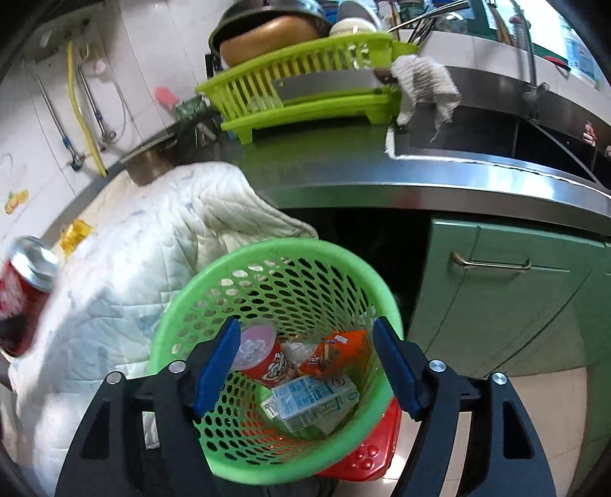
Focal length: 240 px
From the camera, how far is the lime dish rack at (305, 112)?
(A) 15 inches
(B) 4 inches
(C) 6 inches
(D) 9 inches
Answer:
(A)
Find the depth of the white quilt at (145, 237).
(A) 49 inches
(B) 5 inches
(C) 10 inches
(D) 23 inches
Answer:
(C)
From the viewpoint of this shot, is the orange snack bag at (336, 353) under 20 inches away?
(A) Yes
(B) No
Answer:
(A)
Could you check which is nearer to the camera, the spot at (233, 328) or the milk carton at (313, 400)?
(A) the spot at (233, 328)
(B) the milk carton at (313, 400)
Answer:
(A)
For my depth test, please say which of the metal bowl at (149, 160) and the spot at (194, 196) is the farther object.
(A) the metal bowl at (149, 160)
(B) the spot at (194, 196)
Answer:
(A)
